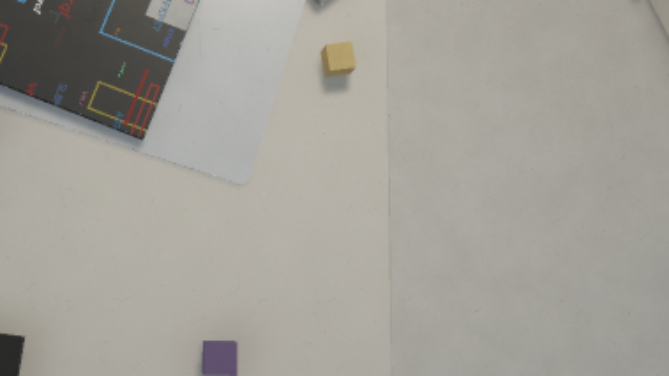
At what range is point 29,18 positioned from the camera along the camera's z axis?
811 millimetres

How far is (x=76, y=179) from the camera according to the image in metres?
0.81

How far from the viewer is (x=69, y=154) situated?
0.82 m

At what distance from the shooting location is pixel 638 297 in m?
1.73

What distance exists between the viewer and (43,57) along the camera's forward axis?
0.81m
